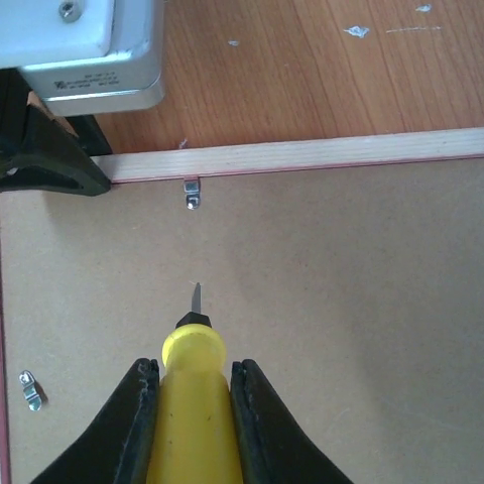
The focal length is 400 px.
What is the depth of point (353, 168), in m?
0.216
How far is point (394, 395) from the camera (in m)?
0.214
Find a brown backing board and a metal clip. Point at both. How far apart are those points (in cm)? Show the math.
Brown backing board: pixel (359, 279), depth ≈ 21.6 cm
Metal clip: pixel (27, 380), depth ≈ 23.6 cm
Offset in the image plane ≈ 20.1 cm
Depth offset = 23.6 - 21.6 = 2.0 cm
Distance = sqrt(offset in the image plane^2 + depth offset^2) = sqrt(20.1^2 + 2.0^2) = 20.2 cm
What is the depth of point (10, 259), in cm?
23.8
